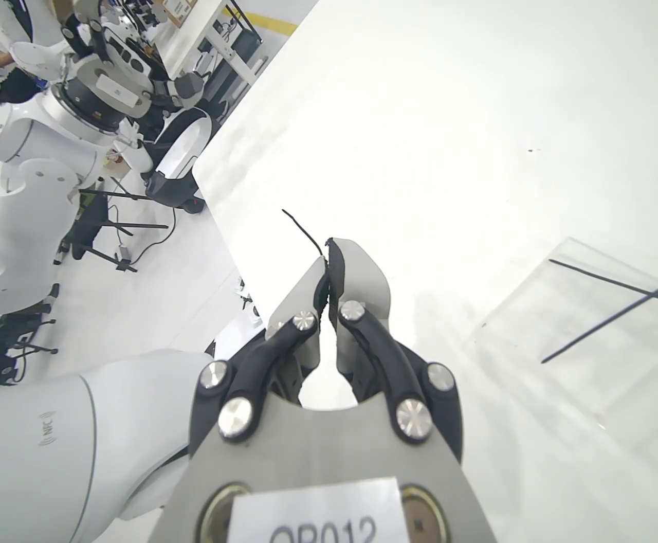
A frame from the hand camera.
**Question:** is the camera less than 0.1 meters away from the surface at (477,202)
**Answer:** no

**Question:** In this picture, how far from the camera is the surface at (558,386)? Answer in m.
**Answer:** 0.177 meters

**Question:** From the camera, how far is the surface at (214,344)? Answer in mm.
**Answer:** 856 millimeters

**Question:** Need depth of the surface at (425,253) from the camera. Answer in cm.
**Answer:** 25.1 centimeters

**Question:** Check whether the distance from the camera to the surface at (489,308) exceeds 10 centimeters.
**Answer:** yes

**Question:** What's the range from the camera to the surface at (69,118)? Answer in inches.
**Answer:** 11.6 inches

